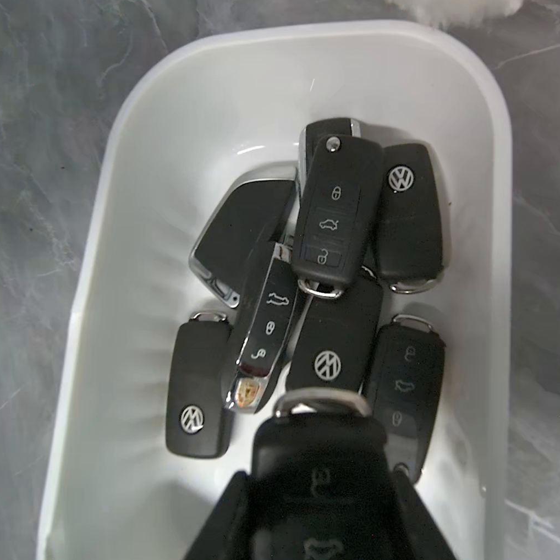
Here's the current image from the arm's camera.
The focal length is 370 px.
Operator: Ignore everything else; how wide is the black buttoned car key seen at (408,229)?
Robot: 3.0 centimeters
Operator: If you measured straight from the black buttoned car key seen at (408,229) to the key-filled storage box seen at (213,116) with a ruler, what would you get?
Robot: 11.4 centimeters
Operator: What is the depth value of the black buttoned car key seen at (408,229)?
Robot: 17.6 centimeters
